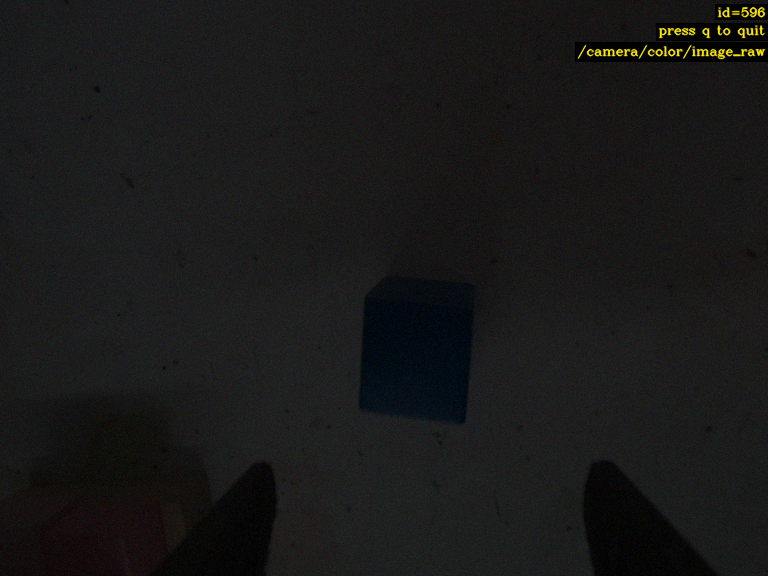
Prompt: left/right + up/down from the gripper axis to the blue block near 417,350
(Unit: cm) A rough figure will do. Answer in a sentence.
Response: For a straight-on approach to the blue block near 417,350, shift the end effector 0 cm left and 1 cm up.

